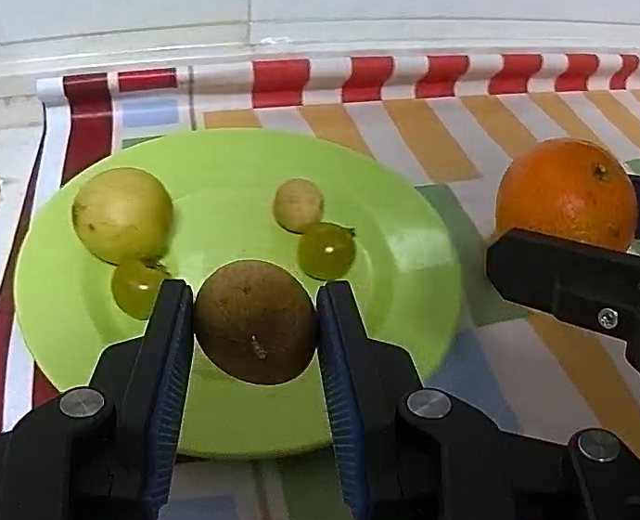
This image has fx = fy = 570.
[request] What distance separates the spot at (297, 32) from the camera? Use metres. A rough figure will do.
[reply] Approx. 0.40 m.
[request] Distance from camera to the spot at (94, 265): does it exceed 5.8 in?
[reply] Yes.
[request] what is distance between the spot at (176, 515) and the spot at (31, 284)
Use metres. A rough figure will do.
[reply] Approx. 0.13 m.
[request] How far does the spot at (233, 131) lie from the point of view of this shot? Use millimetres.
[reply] Approx. 353 mm.
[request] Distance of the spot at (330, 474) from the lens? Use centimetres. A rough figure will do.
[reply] Approx. 22 cm.
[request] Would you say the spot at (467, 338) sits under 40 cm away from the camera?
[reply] Yes.
